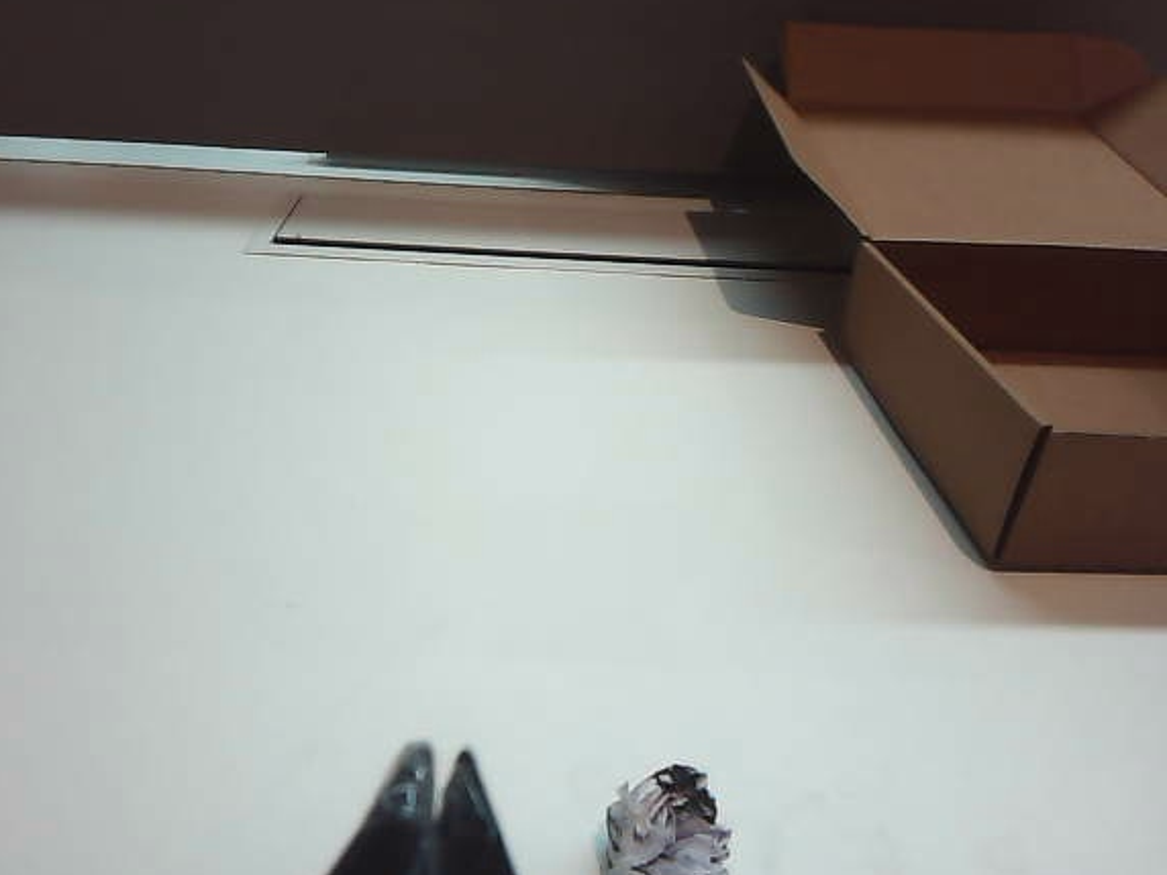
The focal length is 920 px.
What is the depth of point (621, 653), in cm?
30.8
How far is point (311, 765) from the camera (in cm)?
26.6
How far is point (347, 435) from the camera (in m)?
0.414
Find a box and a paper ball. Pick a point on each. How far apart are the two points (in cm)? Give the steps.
Box: pixel (1004, 313), depth ~ 50.1 cm
Paper ball: pixel (668, 845), depth ~ 23.2 cm
Gap in the image plane ~ 27.4 cm
Depth gap = 50.1 - 23.2 = 26.9 cm
Straight-line distance = sqrt(gap in the image plane**2 + depth gap**2) = sqrt(27.4**2 + 26.9**2) = 38.4 cm
